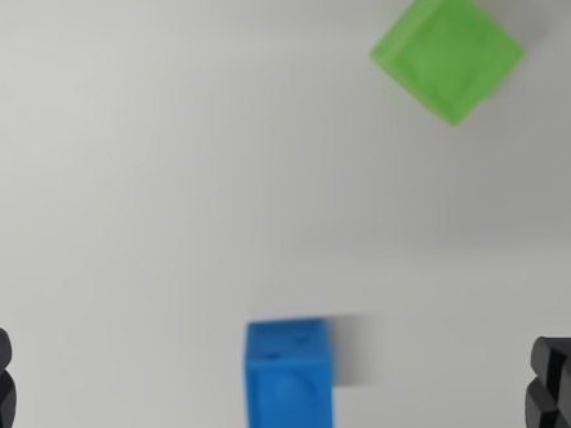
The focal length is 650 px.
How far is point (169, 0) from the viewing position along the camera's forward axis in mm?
381

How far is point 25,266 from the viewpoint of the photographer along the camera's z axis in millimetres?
431

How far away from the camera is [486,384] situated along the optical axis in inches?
18.41

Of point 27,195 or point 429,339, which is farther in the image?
point 429,339

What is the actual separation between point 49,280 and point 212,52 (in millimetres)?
185

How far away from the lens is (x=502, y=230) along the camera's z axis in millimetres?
432

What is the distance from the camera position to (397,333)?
0.45m

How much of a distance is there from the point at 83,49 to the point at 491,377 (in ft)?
1.15

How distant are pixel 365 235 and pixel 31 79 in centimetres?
23.1

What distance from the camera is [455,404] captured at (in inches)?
18.59

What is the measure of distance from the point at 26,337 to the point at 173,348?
0.323 ft

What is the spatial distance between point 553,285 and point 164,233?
26.2 centimetres

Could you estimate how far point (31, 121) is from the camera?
1.316ft

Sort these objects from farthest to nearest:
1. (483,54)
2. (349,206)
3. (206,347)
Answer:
(206,347), (349,206), (483,54)

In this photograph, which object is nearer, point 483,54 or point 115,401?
point 483,54

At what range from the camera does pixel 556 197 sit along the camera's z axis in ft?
1.40

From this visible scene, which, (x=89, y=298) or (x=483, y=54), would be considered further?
(x=89, y=298)

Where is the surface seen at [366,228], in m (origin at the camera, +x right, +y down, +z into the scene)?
(0.053, 0.010, 0.430)

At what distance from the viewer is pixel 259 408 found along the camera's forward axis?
409mm

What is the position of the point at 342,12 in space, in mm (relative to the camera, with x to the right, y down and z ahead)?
(34, -121, 386)

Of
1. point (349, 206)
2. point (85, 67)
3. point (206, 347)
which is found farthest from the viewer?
point (206, 347)

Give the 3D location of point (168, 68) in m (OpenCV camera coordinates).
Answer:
(-0.071, -0.088, 0.394)

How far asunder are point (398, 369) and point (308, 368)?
0.09m
